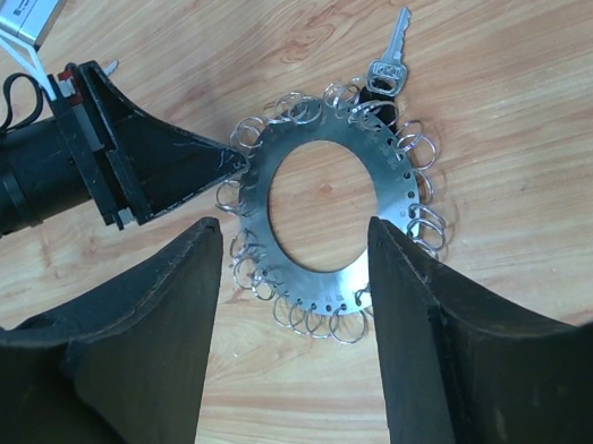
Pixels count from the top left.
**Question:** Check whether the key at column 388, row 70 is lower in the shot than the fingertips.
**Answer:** no

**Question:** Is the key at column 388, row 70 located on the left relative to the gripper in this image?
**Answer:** no

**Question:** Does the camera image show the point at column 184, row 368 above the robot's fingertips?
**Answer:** no

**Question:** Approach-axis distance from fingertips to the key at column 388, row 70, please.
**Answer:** approximately 15.1cm

